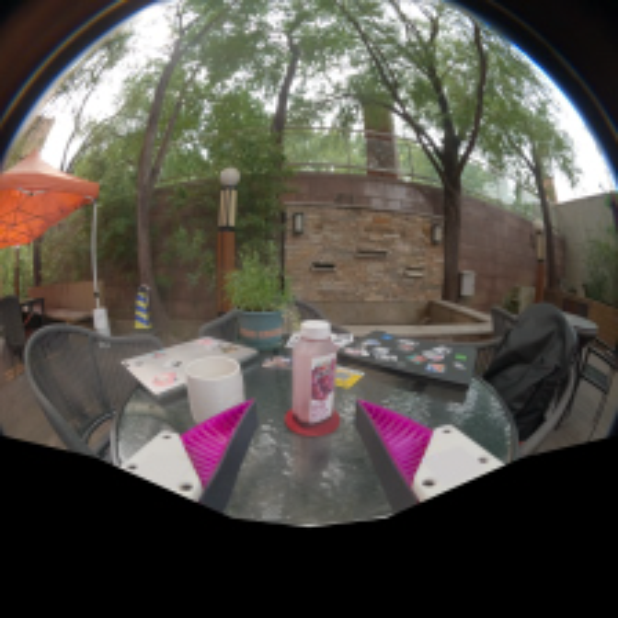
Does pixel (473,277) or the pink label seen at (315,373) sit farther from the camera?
It's pixel (473,277).
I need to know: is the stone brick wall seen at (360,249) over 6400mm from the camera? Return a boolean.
False
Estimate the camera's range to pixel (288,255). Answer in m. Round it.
The camera is 3.36m from pixel (288,255).
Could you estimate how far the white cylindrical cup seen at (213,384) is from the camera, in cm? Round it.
30cm from the camera.
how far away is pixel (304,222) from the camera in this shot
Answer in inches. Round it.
The depth is 128in.
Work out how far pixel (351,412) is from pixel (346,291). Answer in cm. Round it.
312cm
